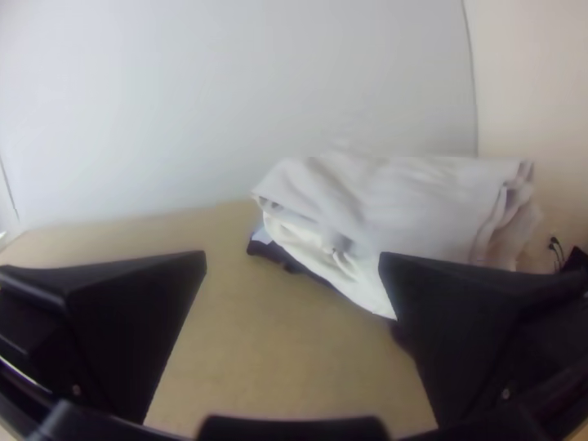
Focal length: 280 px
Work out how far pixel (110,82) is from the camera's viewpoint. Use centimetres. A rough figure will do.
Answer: About 61 centimetres.
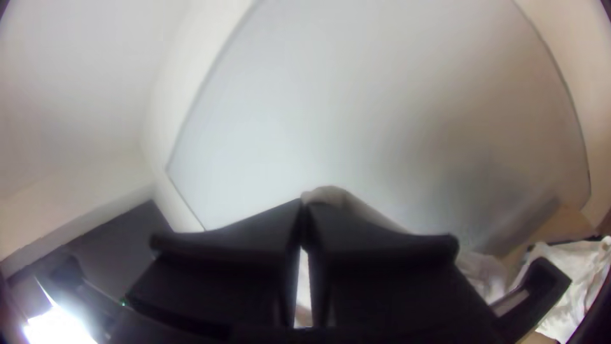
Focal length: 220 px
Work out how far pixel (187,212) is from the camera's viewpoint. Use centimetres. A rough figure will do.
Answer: About 129 centimetres.
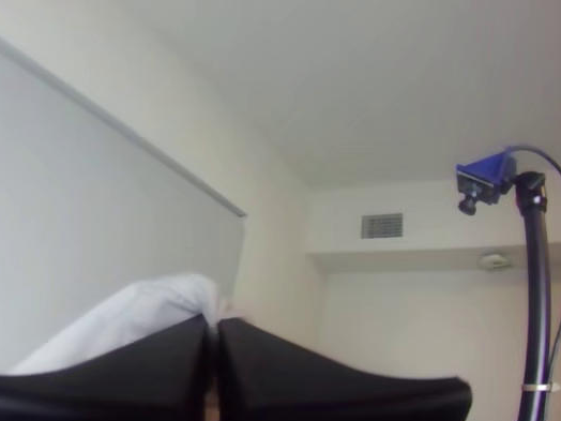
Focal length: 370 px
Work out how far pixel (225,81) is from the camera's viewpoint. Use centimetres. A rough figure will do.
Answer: About 140 centimetres.
